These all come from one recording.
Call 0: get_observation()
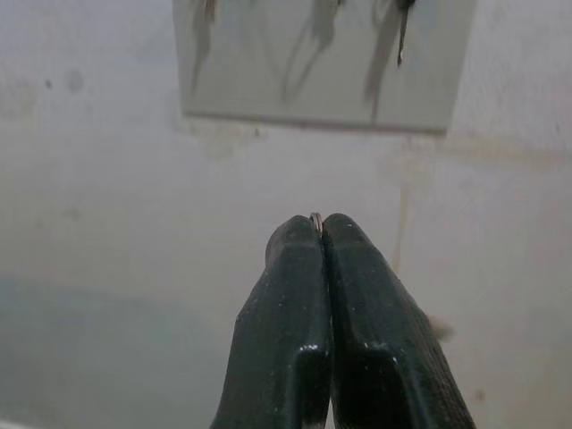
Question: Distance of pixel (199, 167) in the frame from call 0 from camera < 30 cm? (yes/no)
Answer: no

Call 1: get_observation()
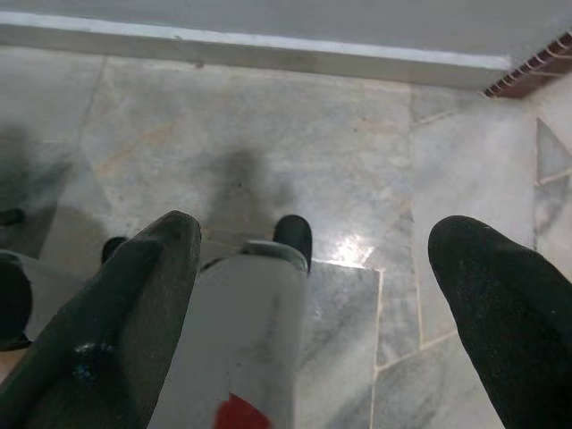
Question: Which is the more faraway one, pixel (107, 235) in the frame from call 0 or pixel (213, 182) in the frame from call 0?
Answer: pixel (107, 235) in the frame from call 0

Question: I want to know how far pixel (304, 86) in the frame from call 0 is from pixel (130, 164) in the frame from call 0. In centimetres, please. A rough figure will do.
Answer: 26

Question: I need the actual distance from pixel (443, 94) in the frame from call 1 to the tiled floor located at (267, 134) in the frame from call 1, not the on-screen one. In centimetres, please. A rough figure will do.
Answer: 32

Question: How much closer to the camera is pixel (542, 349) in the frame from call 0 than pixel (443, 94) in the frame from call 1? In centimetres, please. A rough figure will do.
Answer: 18

